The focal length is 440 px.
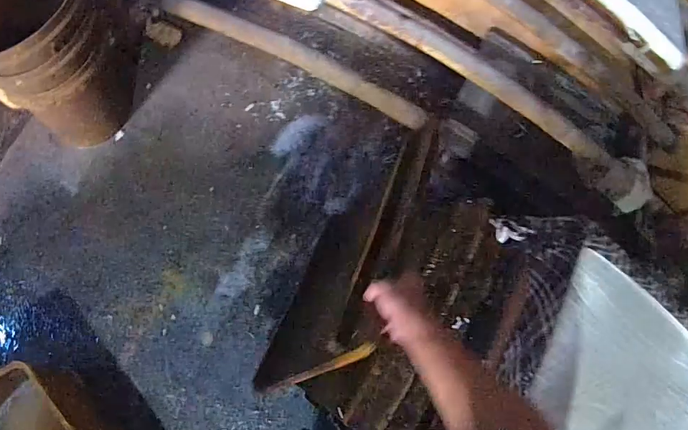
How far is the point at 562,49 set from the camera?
102.9cm

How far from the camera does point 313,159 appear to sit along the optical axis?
131.0 cm

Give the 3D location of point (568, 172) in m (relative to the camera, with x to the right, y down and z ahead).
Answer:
(0.606, -0.133, 1.089)

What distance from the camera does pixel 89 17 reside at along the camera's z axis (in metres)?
0.821

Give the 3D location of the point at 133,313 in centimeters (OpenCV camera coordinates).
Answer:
(-59.0, 26.4, 112.1)

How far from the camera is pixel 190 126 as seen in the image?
1.270 meters

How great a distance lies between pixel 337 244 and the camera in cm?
114.8

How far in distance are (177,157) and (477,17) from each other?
100.4 centimetres

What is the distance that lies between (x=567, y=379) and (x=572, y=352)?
45mm

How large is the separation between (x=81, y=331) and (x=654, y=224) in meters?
1.530

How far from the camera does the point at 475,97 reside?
3.779 feet

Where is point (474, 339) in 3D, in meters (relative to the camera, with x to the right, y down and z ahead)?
(0.231, 0.210, 0.729)

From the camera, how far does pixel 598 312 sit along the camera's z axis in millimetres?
655

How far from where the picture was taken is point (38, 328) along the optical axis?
3.424 ft

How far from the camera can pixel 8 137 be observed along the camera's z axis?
3.856ft
